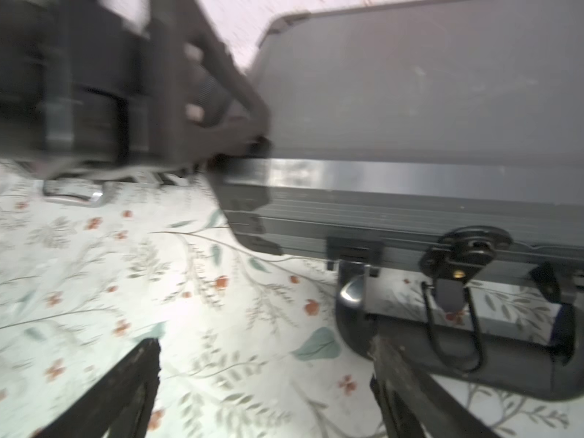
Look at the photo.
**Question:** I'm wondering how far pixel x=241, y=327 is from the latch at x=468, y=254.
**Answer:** 152 millimeters

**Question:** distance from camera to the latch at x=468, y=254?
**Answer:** 144 millimeters

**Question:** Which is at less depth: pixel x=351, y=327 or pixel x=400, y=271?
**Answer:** Pixel x=351, y=327

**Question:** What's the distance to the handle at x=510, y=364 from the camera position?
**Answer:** 150 millimeters

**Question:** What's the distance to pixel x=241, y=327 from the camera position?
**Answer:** 186 millimeters

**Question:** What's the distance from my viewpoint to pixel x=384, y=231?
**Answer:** 156 millimeters

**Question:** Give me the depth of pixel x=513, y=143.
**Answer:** 130 millimeters

